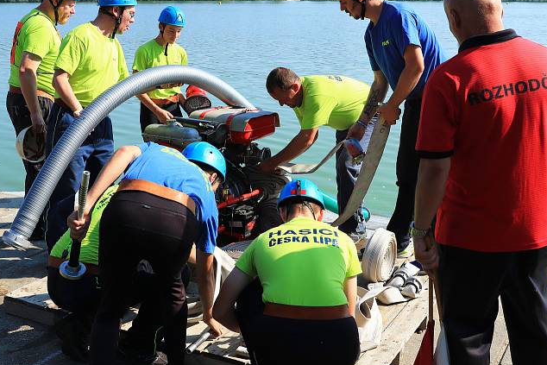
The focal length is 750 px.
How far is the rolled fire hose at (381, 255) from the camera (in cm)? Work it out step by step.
Edges: (385, 229), (371, 282)
Actual size ≈ 34.6 cm
Size in the image = √((385 − 371)² + (282 − 229)²) = 55 px
Depth = focal length × actual size / size in the image = 750 × 34.6 / 55 = 471.8 cm
